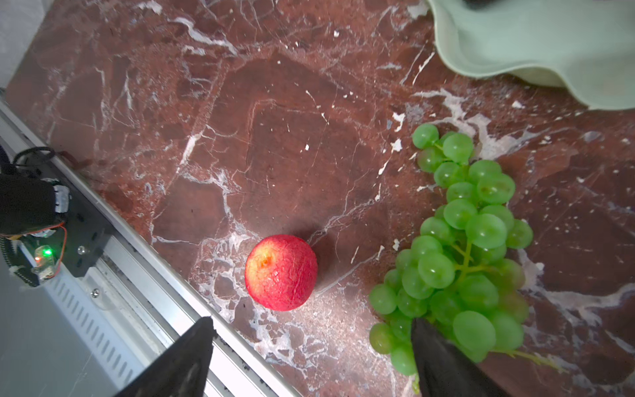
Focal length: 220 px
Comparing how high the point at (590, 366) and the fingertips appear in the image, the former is lower.
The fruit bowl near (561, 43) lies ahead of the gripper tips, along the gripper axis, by 0.14 m.
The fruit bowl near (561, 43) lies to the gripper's right.
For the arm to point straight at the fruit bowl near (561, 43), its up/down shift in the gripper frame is 0.11 m up.
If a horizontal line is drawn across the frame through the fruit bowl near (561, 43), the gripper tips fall below it.
